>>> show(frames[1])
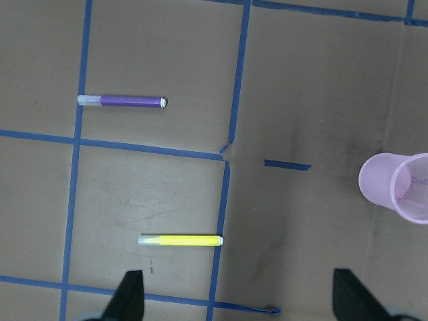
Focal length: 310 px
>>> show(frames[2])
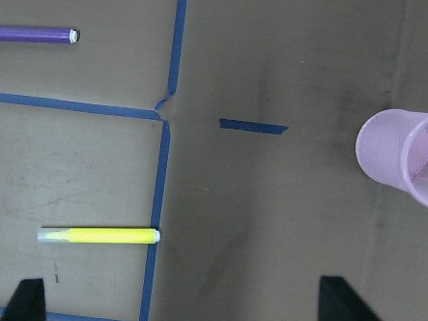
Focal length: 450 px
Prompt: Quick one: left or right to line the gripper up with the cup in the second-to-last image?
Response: right

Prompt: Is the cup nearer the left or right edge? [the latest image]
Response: right

